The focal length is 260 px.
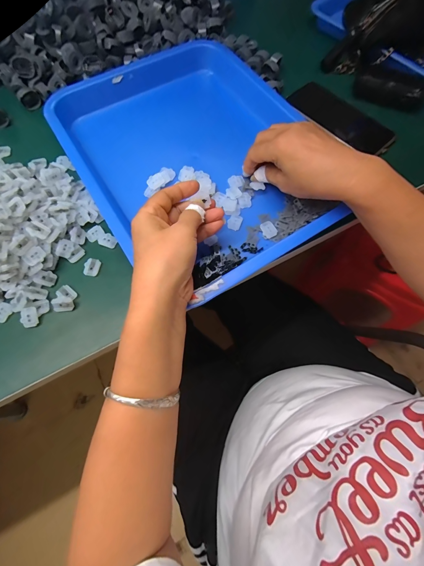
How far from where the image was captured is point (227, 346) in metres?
0.577

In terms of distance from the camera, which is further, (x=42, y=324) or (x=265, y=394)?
(x=265, y=394)

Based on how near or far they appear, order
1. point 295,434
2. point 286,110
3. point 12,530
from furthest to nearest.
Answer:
point 12,530, point 286,110, point 295,434

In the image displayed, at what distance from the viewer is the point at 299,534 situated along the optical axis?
0.213 m

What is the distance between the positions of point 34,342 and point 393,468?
1.197ft

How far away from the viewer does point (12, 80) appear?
0.401 metres

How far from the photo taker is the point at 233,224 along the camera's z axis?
328 millimetres

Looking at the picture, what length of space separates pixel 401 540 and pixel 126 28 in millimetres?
705

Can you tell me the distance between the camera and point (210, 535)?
1.237 feet

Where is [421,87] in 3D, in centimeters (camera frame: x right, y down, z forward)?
(33.2, -31.0, 41.3)

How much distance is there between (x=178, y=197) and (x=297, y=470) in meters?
0.304

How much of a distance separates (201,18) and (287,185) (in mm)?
392

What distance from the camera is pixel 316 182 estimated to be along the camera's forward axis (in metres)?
0.272

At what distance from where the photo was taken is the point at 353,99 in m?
0.416

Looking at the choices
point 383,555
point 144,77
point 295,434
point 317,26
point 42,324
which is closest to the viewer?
point 383,555

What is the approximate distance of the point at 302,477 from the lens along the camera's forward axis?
256 mm

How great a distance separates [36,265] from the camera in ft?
0.950

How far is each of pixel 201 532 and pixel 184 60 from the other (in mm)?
721

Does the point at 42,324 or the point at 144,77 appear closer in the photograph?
the point at 42,324

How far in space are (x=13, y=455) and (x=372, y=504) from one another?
48.13 inches

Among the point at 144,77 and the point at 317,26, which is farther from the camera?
the point at 317,26

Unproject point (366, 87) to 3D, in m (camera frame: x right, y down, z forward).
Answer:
(0.259, -0.327, 0.435)

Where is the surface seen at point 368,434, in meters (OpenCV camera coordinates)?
(0.151, 0.147, 0.256)
